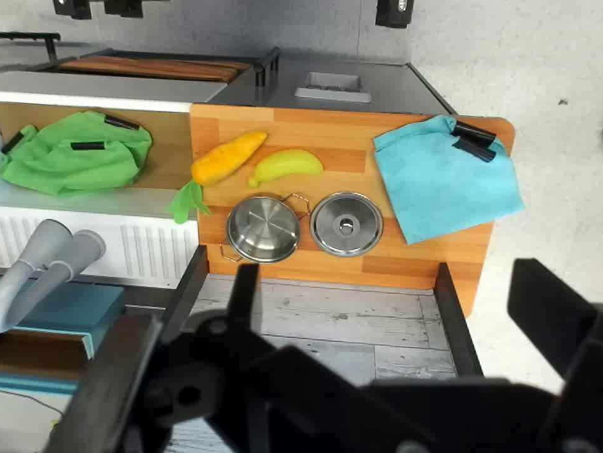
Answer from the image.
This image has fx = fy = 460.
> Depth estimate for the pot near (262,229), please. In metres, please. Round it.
0.62 metres
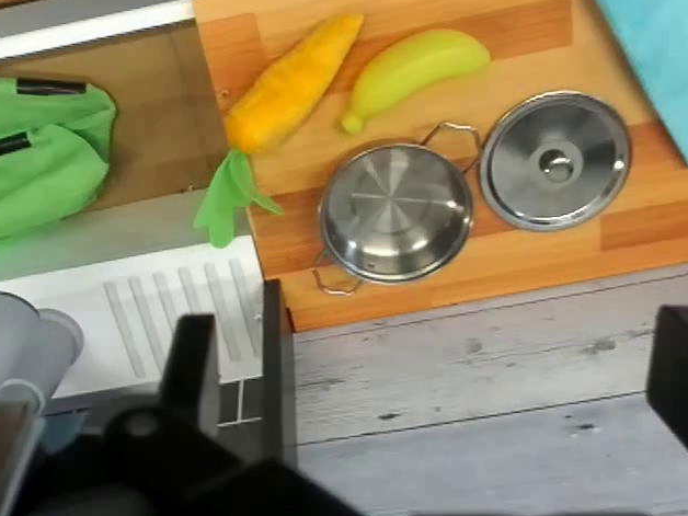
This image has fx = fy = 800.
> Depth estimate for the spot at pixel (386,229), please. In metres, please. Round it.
0.53 metres
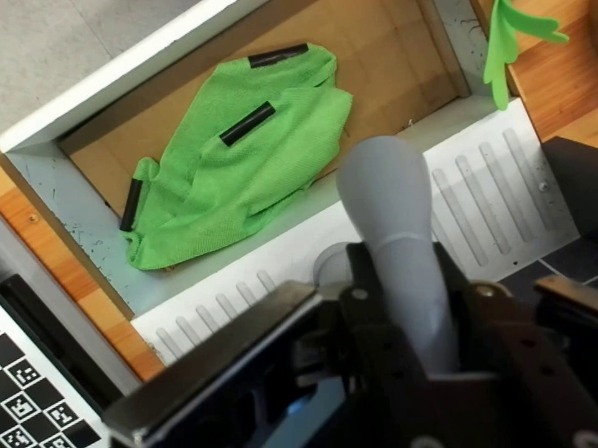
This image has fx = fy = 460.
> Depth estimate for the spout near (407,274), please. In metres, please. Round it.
0.13 metres
